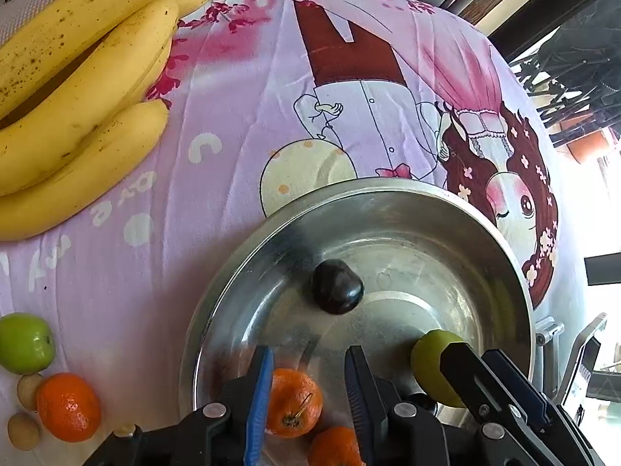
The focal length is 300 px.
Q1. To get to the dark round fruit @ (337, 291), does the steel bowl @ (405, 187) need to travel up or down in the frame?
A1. down

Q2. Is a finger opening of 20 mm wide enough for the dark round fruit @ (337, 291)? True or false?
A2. False

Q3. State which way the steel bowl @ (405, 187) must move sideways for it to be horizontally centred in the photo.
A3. left

